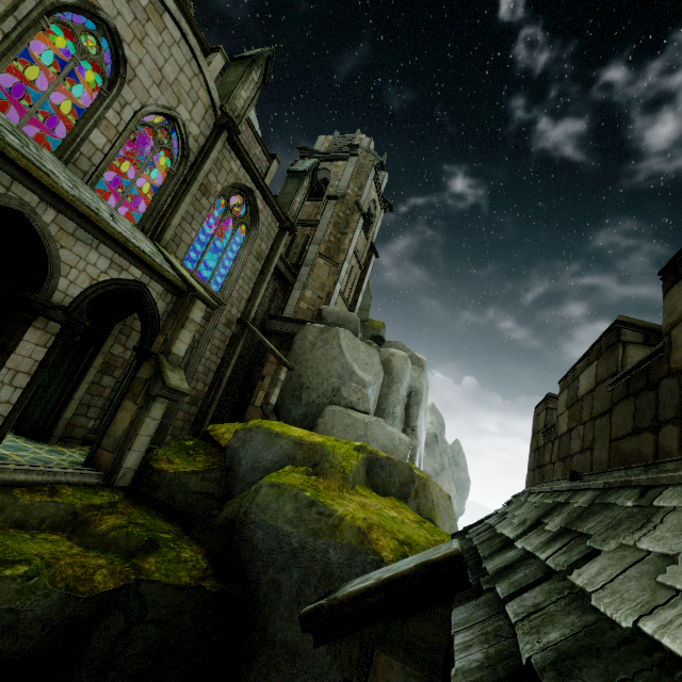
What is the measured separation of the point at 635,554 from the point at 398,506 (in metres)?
7.62

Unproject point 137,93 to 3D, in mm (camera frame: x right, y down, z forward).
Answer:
(-6521, -7958, 10953)

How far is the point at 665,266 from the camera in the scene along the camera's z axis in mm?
3207

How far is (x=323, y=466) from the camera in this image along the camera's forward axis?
835cm

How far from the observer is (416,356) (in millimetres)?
26047

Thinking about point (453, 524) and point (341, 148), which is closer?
point (453, 524)

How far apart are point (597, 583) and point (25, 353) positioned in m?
9.60

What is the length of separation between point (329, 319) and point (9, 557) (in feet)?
51.8

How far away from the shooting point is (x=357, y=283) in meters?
26.1

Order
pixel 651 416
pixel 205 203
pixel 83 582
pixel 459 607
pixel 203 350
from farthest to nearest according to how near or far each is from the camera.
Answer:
1. pixel 203 350
2. pixel 205 203
3. pixel 83 582
4. pixel 651 416
5. pixel 459 607

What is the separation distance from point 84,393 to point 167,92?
10.6 metres

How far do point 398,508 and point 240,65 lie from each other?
1826 centimetres

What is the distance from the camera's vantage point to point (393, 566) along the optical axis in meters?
3.30

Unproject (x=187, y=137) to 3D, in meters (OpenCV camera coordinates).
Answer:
(-5.79, -7.63, 12.82)

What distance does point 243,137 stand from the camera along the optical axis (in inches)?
758

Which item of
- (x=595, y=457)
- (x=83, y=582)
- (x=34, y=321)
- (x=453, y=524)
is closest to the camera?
(x=595, y=457)

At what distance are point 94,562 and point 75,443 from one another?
6.81 metres

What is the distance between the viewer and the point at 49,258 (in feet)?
23.6

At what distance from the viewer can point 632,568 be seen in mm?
1622

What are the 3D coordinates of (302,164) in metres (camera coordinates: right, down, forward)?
(-2.36, -10.68, 20.66)

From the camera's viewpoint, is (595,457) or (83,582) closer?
(595,457)

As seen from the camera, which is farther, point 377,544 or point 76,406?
point 76,406

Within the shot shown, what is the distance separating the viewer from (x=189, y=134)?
12.9 meters
